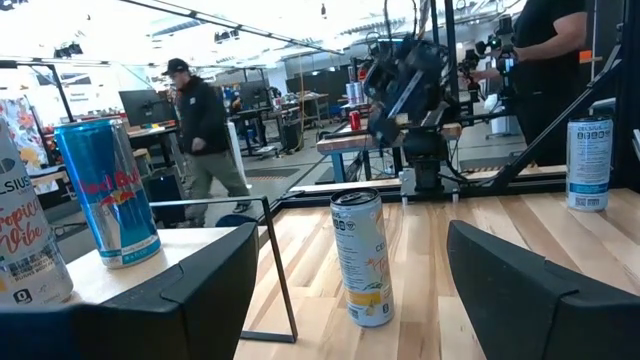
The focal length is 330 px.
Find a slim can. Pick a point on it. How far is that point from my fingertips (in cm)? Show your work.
Where the fingertips would meet: pixel (352, 239), depth ≈ 11.0 cm
Slim can: pixel (590, 131), depth ≈ 52.0 cm
Forward = object depth − fingertip depth = 52.0 − 11.0 = 41.0 cm
Right of the fingertips ≈ 42.5 cm
Down from the fingertips ≈ -10.2 cm
Total distance = √(forward² + right² + down²) = √(41.0² + 42.5² + (-10.2)²) = 59.9 cm
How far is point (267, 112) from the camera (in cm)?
530.7
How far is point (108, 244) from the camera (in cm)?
29.4
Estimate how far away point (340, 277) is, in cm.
49.6
